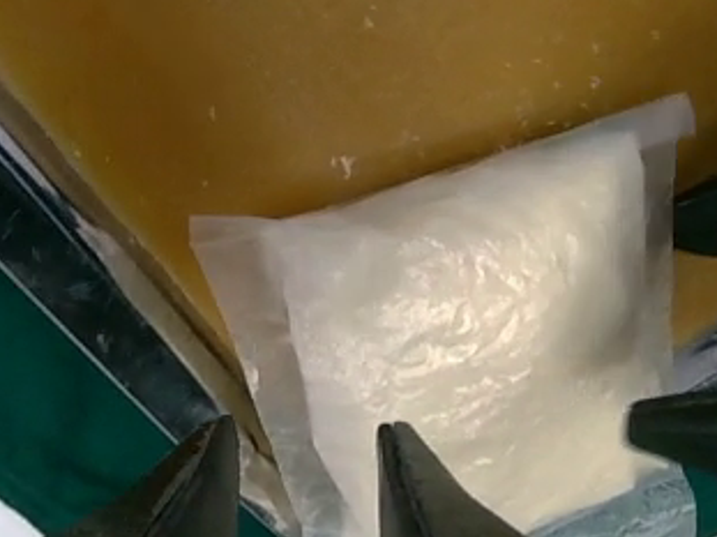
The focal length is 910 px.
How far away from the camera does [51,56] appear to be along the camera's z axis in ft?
0.481

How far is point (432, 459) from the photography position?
12.2cm

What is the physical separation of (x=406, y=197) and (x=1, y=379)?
0.087 metres

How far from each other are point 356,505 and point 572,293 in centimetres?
6.5

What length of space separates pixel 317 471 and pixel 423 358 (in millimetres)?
37

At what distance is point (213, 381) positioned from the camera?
0.182 m

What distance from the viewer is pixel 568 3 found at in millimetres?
167

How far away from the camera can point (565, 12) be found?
168mm

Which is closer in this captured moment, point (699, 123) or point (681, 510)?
point (699, 123)

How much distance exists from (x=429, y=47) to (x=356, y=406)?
6.9 cm

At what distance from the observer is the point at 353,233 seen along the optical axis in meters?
0.167

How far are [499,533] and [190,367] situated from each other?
95 millimetres

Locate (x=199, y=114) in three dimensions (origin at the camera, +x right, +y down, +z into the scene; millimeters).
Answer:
(-28, -27, 159)

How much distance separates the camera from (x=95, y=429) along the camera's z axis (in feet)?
0.621

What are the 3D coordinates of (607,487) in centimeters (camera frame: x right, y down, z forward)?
(5.9, 5.2, 21.2)

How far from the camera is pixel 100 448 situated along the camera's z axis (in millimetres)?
192

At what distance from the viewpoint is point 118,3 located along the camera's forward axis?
0.477 ft

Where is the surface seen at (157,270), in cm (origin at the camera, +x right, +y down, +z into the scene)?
(-3.8, 0.1, 17.1)

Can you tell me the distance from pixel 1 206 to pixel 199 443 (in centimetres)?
5.3

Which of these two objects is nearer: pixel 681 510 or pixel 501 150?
pixel 501 150

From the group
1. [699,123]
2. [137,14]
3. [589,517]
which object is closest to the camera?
[137,14]

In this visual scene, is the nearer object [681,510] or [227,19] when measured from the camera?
[227,19]

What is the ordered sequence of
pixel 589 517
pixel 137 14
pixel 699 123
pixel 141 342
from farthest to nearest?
pixel 589 517 → pixel 699 123 → pixel 141 342 → pixel 137 14
